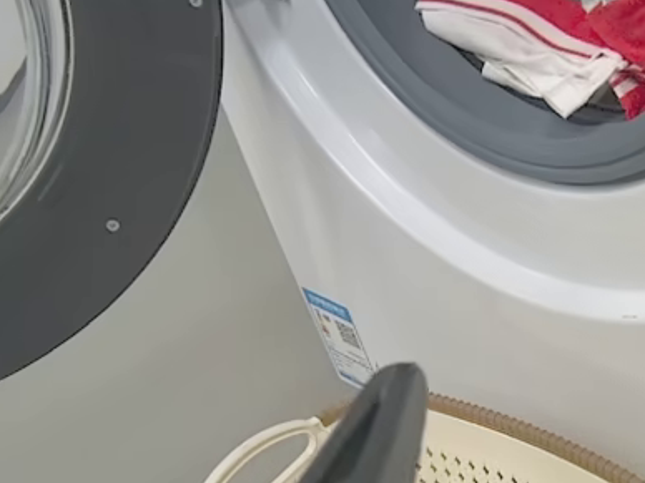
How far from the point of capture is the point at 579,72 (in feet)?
1.444

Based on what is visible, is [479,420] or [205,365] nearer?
[479,420]

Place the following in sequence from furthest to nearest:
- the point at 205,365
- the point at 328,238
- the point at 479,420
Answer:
the point at 205,365 → the point at 328,238 → the point at 479,420

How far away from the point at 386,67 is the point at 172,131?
0.451 ft

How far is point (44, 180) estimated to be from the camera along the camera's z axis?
51.5 cm

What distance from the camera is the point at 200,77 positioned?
1.761ft

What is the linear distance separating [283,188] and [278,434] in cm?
18.5

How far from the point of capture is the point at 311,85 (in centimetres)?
56.1

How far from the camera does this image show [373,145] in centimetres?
54.4

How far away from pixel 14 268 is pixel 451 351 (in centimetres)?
27.2

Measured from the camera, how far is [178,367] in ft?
2.986

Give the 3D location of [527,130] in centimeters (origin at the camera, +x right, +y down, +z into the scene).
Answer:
(11.1, -6.2, 44.1)

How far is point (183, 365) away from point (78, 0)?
1.612 feet

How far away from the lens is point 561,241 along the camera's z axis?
0.450m

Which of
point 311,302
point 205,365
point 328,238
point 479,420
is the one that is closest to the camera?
point 479,420

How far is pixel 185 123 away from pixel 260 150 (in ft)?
0.313

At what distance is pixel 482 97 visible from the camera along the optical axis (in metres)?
0.474

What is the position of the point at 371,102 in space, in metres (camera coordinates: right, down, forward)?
(0.031, -0.088, 0.526)

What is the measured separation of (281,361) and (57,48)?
0.446 metres

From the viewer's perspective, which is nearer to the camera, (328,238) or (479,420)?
(479,420)

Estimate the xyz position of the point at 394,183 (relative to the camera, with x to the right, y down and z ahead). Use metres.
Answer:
(0.047, -0.038, 0.544)

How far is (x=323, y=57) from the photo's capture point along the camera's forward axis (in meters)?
0.541
